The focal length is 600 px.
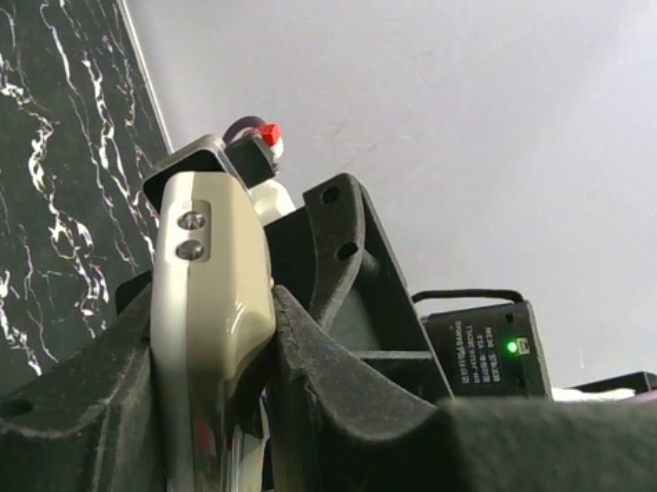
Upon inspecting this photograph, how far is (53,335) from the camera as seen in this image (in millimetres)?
445

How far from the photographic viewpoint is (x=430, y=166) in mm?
729

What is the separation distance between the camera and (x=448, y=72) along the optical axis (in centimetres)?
68.4

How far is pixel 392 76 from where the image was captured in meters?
0.69

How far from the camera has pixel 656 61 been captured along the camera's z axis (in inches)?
25.51

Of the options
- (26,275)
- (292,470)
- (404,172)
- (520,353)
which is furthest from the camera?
(404,172)

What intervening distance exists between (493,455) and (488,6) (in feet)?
2.26

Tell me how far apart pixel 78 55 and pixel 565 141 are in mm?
521

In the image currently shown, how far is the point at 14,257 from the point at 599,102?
0.60 m

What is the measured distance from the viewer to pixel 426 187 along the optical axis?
2.427 ft

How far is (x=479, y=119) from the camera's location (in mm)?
699

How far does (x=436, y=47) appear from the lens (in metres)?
0.68

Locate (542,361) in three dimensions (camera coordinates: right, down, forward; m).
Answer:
(0.090, 0.049, 0.278)

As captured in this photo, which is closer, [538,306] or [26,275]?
[26,275]

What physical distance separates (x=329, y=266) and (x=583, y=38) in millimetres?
558

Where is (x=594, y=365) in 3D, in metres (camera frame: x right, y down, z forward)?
(0.319, 0.145, 0.800)

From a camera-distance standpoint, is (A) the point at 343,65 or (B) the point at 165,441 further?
(A) the point at 343,65

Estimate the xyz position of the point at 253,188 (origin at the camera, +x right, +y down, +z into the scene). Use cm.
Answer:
(-3.5, -2.7, 27.8)

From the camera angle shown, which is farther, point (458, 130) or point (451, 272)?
point (451, 272)

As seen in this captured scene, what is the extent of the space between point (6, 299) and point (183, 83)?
0.41 meters

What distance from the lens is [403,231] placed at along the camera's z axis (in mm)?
767

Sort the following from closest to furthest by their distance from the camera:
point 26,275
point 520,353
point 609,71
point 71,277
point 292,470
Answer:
1. point 292,470
2. point 520,353
3. point 26,275
4. point 71,277
5. point 609,71

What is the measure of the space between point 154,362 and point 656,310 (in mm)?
779
